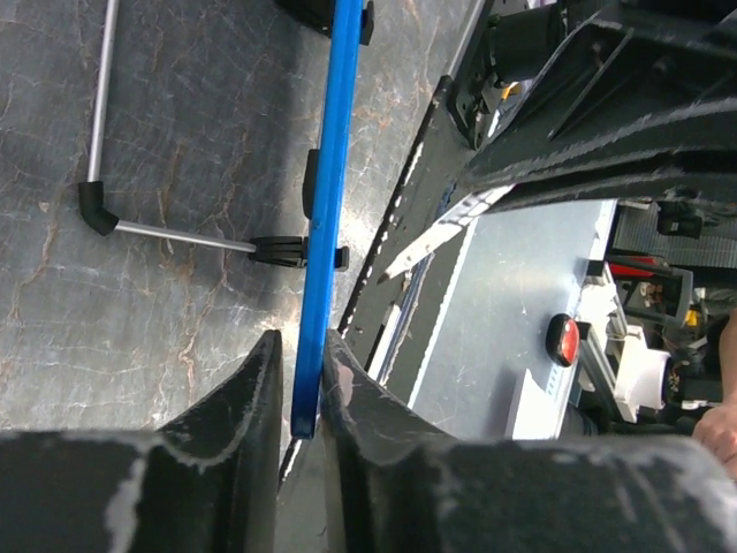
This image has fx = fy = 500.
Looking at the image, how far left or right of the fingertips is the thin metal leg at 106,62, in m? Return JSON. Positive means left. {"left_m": 0.088}
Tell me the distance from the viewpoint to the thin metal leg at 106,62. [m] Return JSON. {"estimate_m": 0.226}
